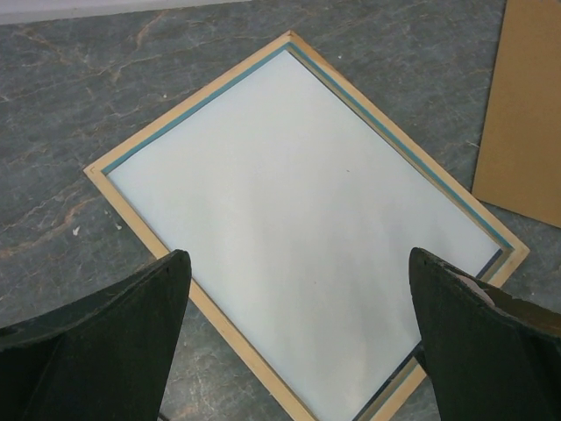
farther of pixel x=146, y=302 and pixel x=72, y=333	pixel x=146, y=302
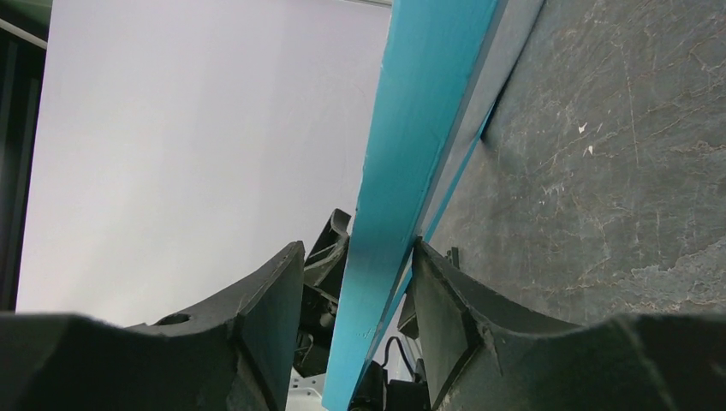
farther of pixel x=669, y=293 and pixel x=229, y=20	pixel x=229, y=20
